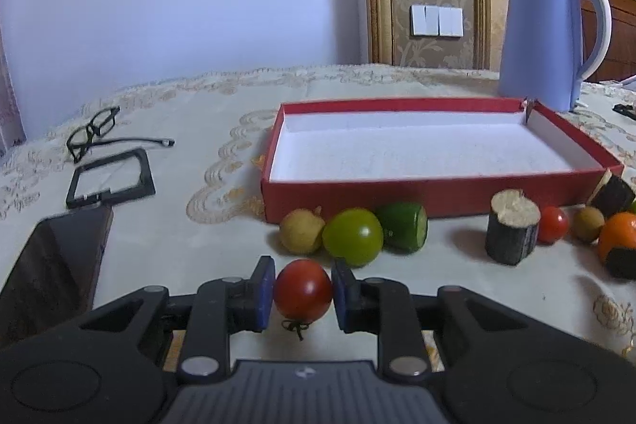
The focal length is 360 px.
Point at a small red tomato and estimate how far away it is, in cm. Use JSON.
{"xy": [554, 221], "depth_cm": 19.5}
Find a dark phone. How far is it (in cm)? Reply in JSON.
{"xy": [48, 288], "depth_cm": 17.7}
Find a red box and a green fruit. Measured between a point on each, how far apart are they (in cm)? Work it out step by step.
Red box: pixel (446, 155), depth ≈ 32.9 cm
Green fruit: pixel (353, 237), depth ≈ 19.7 cm
Gap across the image ≈ 12.5 cm
Depth gap = 32.9 − 19.7 = 13.2 cm
Total distance = √(gap across the image² + depth gap²) = √(12.5² + 13.2²) = 18.2 cm
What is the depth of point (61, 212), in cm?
27.7
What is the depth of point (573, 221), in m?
0.203
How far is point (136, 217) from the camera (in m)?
0.270
